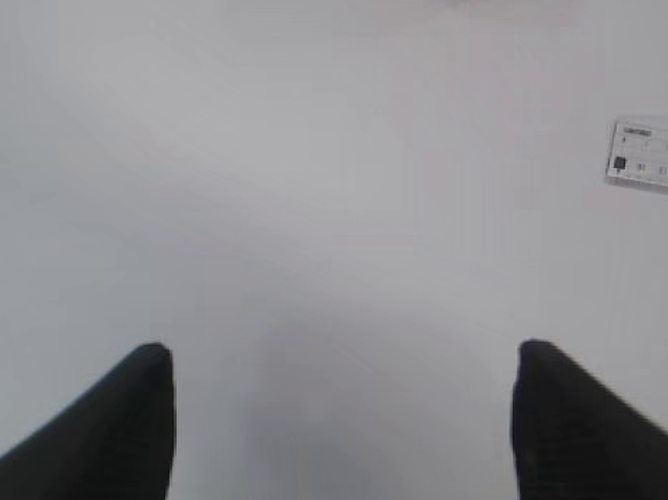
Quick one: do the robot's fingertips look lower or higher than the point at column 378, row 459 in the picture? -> Higher.
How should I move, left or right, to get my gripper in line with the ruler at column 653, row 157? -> Right.
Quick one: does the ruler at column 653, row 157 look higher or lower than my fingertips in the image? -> Higher.
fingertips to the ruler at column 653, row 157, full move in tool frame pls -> Right: 14.2 centimeters, down: 2.0 centimeters, forward: 20.7 centimeters.
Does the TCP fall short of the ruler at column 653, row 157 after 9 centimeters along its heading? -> Yes.
